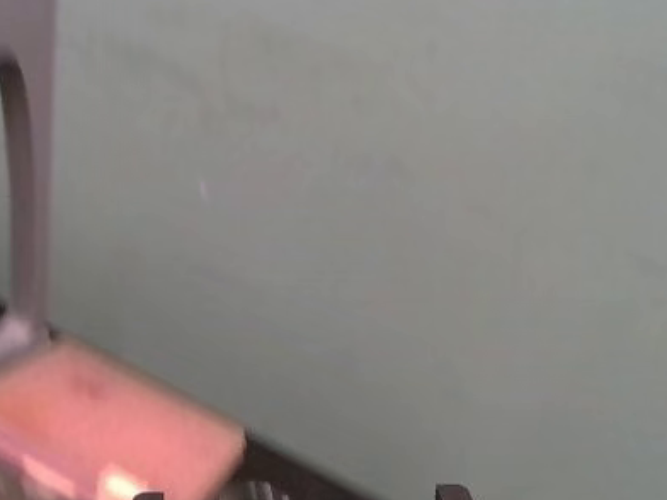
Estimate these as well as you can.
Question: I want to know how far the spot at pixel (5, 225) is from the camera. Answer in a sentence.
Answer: From where the picture was taken, the spot at pixel (5, 225) is about 756 millimeters away.

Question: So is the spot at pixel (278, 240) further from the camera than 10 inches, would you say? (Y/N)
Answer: Y

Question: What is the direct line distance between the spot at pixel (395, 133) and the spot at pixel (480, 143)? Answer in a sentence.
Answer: Measured in 3D, the distance from the spot at pixel (395, 133) to the spot at pixel (480, 143) is 76 millimeters.

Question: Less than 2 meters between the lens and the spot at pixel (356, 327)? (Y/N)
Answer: Y

